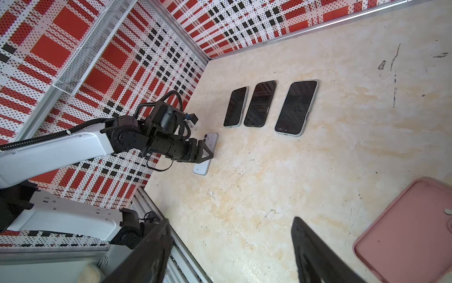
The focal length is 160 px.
left/right distance from the fingertips to the phone case at pixel [308, 113]
Use cm. Right: 19.8 centimetres.
The pink case at pixel [404, 247] left of the gripper? (yes/no) No.
From the tips of the fingers, how far forward along the approach axis is the phone case at pixel [308, 113] in cm? 30.7 centimetres.
Forward gap along the gripper's axis between gripper tips and the pink case at pixel [404, 247] in cm? 6.9 centimetres.
